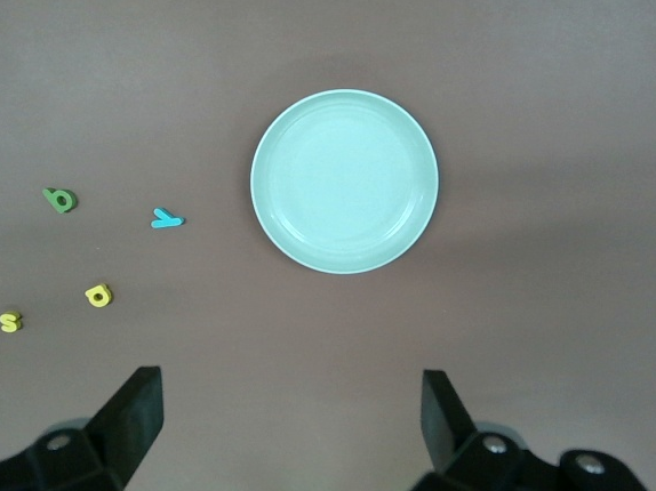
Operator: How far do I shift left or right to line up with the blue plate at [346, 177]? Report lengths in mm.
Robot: To line the gripper up with the blue plate at [346, 177], it needs to move 38 mm to the right.
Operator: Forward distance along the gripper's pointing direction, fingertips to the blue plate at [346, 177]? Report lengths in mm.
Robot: To be level with the blue plate at [346, 177], the gripper must still advance 333 mm.
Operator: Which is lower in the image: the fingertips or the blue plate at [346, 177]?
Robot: The fingertips are lower in the image.
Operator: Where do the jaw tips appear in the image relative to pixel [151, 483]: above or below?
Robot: The jaw tips appear above pixel [151, 483] in the image.
